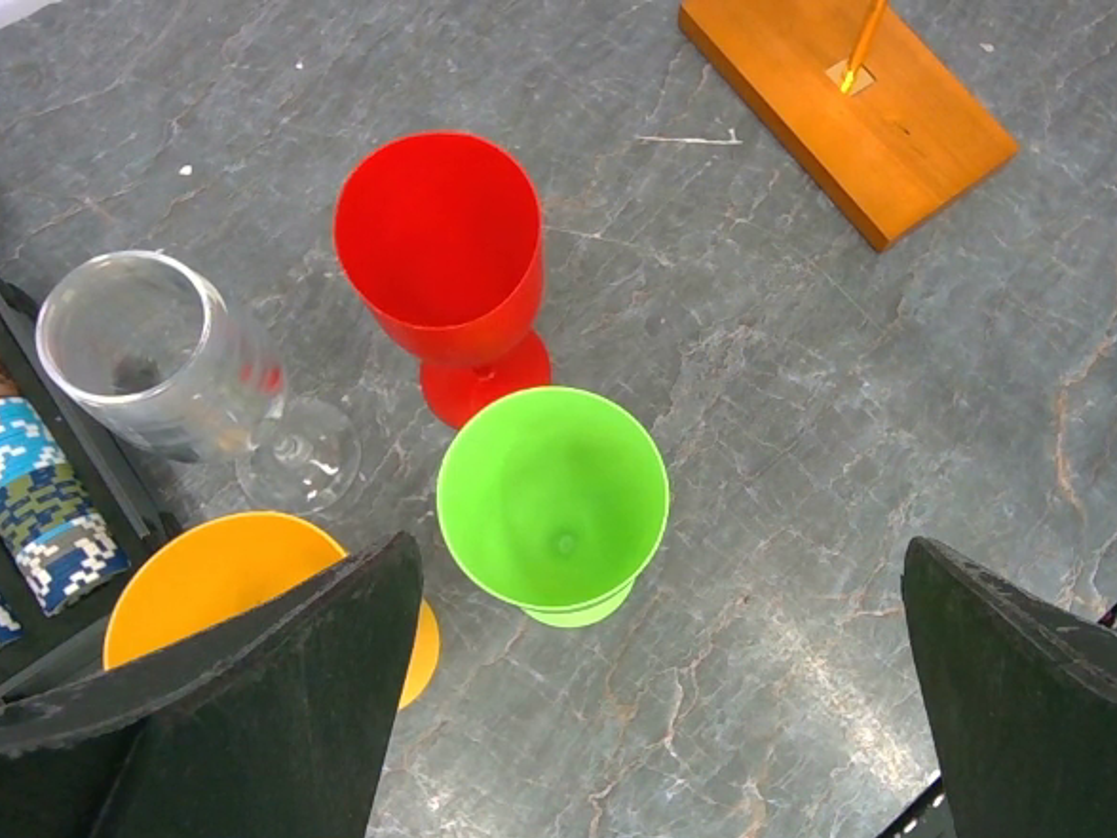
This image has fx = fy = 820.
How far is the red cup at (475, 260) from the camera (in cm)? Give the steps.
Physical size ≈ 7.9 cm
Edge pixels: (372, 311), (541, 228)
Size in pixels = √((541 - 372)² + (311 - 228)²) = 188 px
Depth = focal length × physical size / size in pixels = 820 × 7.9 / 188 = 34.5 cm
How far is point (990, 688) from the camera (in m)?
0.109
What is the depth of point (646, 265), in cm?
50.6
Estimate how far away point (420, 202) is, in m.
0.355
